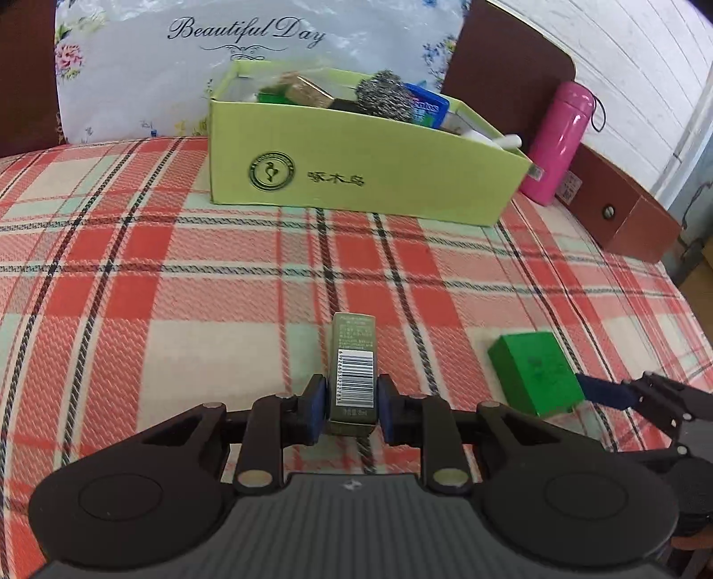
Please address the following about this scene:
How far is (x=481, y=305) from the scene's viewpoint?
247 millimetres

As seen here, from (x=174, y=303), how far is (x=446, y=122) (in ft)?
1.223

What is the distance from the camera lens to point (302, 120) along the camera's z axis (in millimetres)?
200

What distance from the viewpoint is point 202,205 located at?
236 millimetres

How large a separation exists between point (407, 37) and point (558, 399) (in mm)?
387

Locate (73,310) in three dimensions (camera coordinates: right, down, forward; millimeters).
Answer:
(-173, 6, 152)

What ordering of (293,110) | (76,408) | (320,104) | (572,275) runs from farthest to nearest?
(572,275) → (320,104) → (293,110) → (76,408)

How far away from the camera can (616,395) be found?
170mm

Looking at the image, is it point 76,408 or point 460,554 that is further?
point 76,408

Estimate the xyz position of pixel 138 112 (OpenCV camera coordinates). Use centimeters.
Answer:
(-25.3, -22.5, 28.4)

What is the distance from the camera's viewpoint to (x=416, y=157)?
24.1cm

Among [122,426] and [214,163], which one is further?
[214,163]

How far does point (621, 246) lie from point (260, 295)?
1.746 feet

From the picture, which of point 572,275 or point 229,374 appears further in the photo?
point 572,275

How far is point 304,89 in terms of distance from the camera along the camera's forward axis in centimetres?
21.1

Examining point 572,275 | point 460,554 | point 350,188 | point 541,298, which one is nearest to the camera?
point 460,554

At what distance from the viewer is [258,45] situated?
10.51 inches

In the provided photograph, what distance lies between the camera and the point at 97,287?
6.59 inches

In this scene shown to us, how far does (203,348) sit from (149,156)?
0.781 feet

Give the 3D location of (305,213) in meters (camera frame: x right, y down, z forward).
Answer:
(-0.038, -0.071, 0.260)

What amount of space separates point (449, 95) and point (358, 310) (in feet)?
1.074

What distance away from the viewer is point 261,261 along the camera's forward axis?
0.215 m

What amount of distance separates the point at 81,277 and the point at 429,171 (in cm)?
27.6
